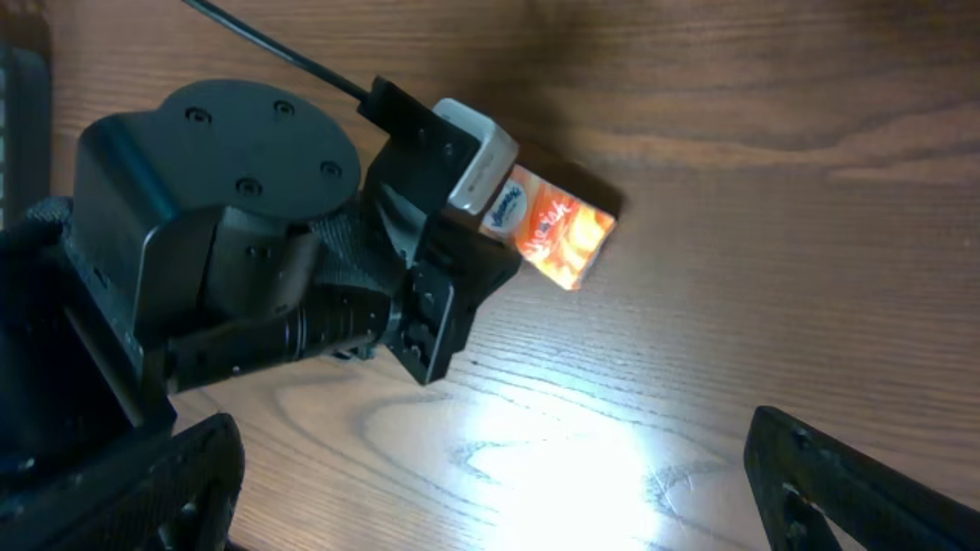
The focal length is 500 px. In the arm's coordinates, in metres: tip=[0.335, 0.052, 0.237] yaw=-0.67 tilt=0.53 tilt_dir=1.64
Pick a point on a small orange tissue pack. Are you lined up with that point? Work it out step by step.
Small orange tissue pack: pixel (539, 219)
Where the gripper would land: (626, 311)
Gap right in the picture ≈ -0.049 m
Gap up in the picture ≈ 0.059 m
Picture right, in the arm's axes = (cos(yaw), sin(yaw)) = (cos(-0.67), sin(-0.67)) = (0.784, -0.621)
Picture up, in the arm's axes = (-sin(yaw), cos(yaw)) = (0.621, 0.784)
Move = gap right × picture right + gap up × picture up = -0.049 × (0.784, -0.621) + 0.059 × (0.621, 0.784) = (-0.002, 0.077) m
Goal = tip + move = (0.335, 0.052) + (-0.002, 0.077) = (0.333, 0.129) m
Distance to move = √((-0.002)² + 0.077²) = 0.077 m
Lined up (within 0.02 m)? 0.077 ≥ 0.02, so no
